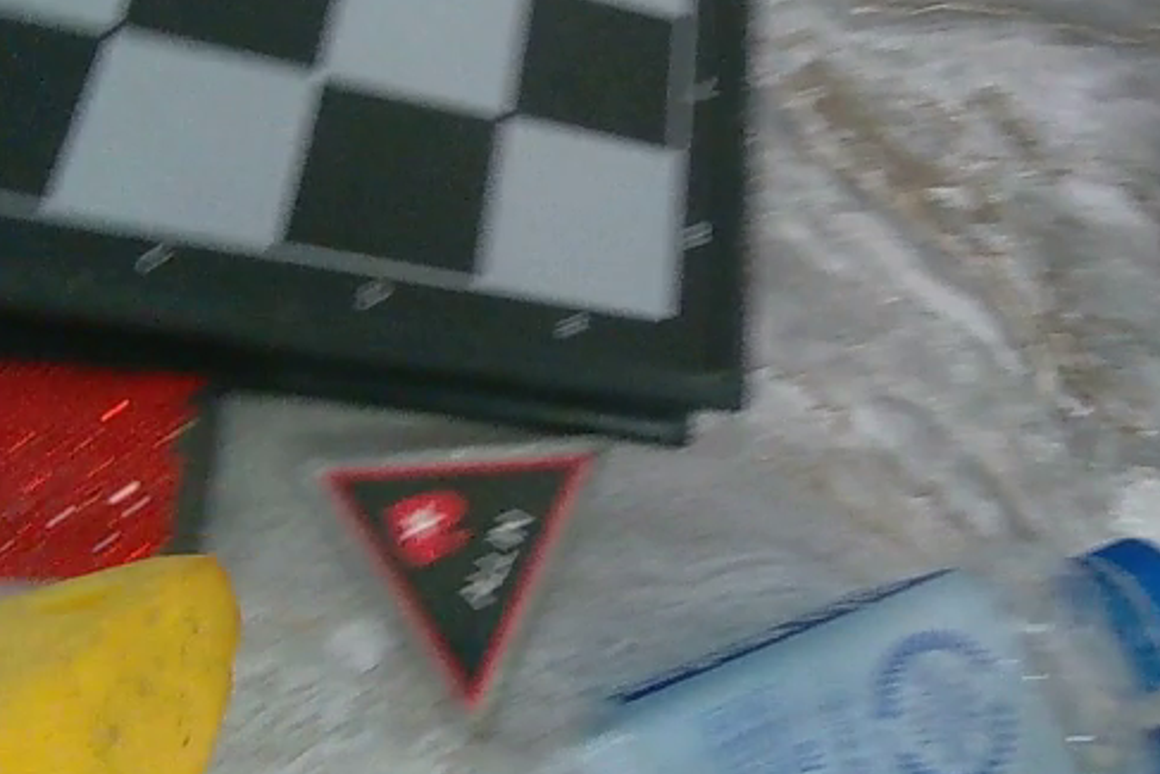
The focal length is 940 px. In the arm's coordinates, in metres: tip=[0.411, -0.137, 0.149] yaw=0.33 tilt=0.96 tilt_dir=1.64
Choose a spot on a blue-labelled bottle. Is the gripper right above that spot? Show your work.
Blue-labelled bottle: at (865, 729)
Where the gripper would land: (498, 667)
Error right in the picture ≈ 0.057 m
Error up in the picture ≈ -0.011 m
Picture right, in the arm's axes = (cos(yaw), sin(yaw)) = (cos(0.33), sin(0.33)) = (0.946, 0.324)
Picture up, in the arm's axes = (-sin(yaw), cos(yaw)) = (-0.324, 0.946)
Move = error right · picture right + error up · picture up = 0.057 · (0.946, 0.324) + (-0.011) · (-0.324, 0.946) = (0.057, 0.008) m
Goal = tip + move = (0.411, -0.137) + (0.057, 0.008) = (0.468, -0.129) m
Length of the move = √(0.057² + 0.008²) = 0.058 m
Lined up (within 0.02 m)? 0.058 ≥ 0.02, so no
